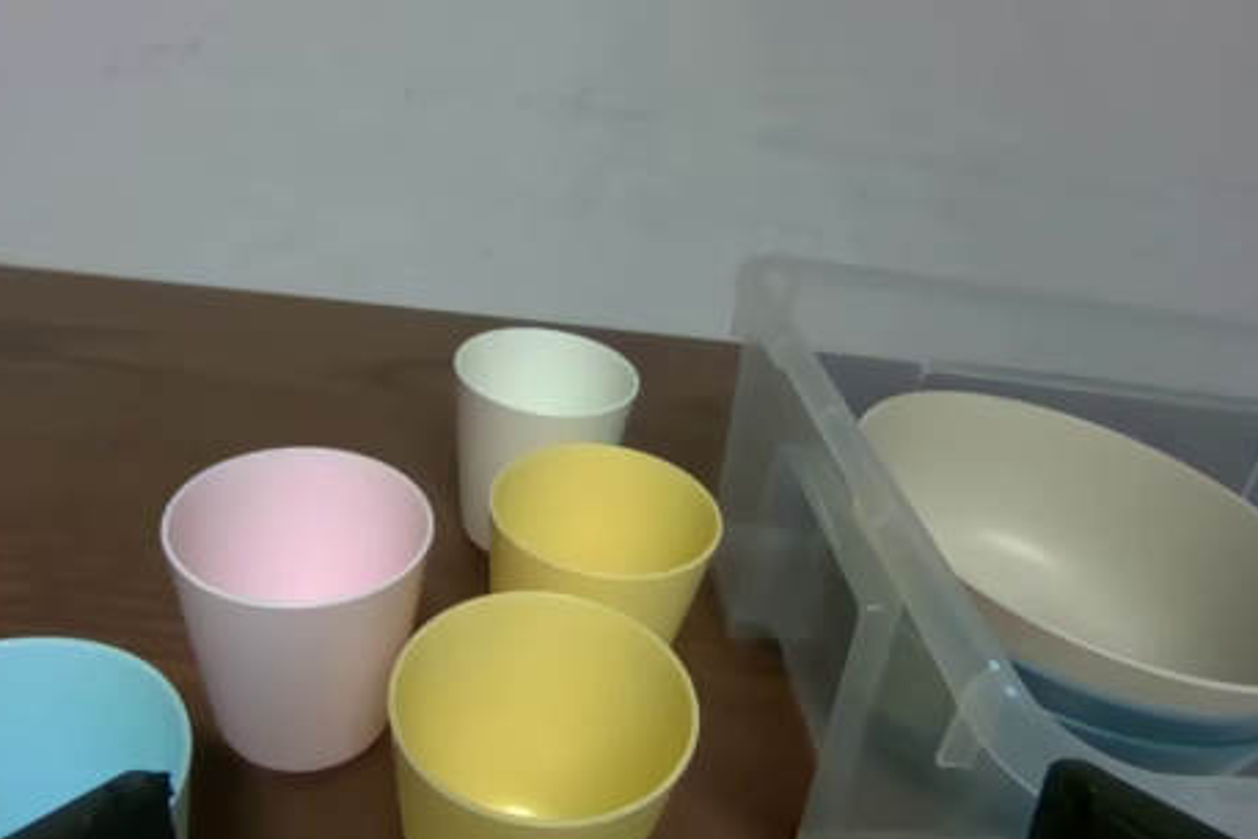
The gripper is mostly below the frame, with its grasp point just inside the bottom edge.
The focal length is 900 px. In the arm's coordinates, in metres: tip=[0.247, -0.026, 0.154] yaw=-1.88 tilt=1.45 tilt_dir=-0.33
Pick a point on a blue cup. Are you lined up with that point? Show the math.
Blue cup: pixel (4, 724)
Spot straight below the gripper: below the picture
Offset right in the picture ≈ -0.120 m
Offset up in the picture ≈ 0.084 m
Picture right, in the arm's axes = (cos(yaw), sin(yaw)) = (cos(-1.88), sin(-1.88)) = (-0.304, -0.953)
Picture up, in the arm's axes = (-sin(yaw), cos(yaw)) = (0.953, -0.304)
Move = offset right × picture right + offset up × picture up = -0.120 × (-0.304, -0.953) + 0.084 × (0.953, -0.304) = (0.117, 0.089) m
New position = tip + move = (0.247, -0.026) + (0.117, 0.089) = (0.364, 0.063) m
Length of the move = √(0.117² + 0.089²) = 0.147 m
Lined up (within 0.02 m)? 0.147 ≥ 0.02, so no
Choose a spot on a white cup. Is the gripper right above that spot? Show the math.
White cup: pixel (546, 383)
Spot straight below the gripper: below the picture
Offset right in the picture ≈ -0.001 m
Offset up in the picture ≈ 0.293 m
Picture right, in the arm's axes = (cos(yaw), sin(yaw)) = (cos(-1.88), sin(-1.88)) = (-0.304, -0.953)
Picture up, in the arm's axes = (-sin(yaw), cos(yaw)) = (0.953, -0.304)
Move = offset right × picture right + offset up × picture up = -0.001 × (-0.304, -0.953) + 0.293 × (0.953, -0.304) = (0.280, -0.088) m
New position = tip + move = (0.247, -0.026) + (0.280, -0.088) = (0.527, -0.114) m
Length of the move = √(0.280² + (-0.088)²) = 0.294 m
Lined up (within 0.02 m)? 0.294 ≥ 0.02, so no
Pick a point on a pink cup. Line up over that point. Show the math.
Pink cup: pixel (295, 532)
Spot straight below the gripper: below the picture
Offset right in the picture ≈ -0.078 m
Offset up in the picture ≈ 0.180 m
Picture right, in the arm's axes = (cos(yaw), sin(yaw)) = (cos(-1.88), sin(-1.88)) = (-0.304, -0.953)
Picture up, in the arm's axes = (-sin(yaw), cos(yaw)) = (0.953, -0.304)
Move = offset right × picture right + offset up × picture up = -0.078 × (-0.304, -0.953) + 0.180 × (0.953, -0.304) = (0.195, 0.020) m
New position = tip + move = (0.247, -0.026) + (0.195, 0.020) = (0.442, -0.006) m
Length of the move = √(0.195² + 0.020²) = 0.196 m
Lined up already (within 0.02 m)? 0.196 ≥ 0.02, so no
